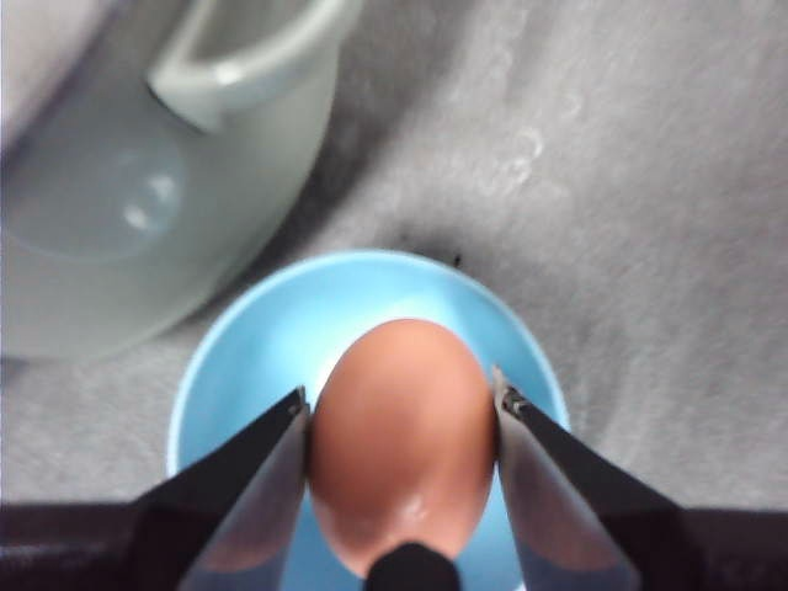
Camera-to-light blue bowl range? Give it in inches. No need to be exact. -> 8
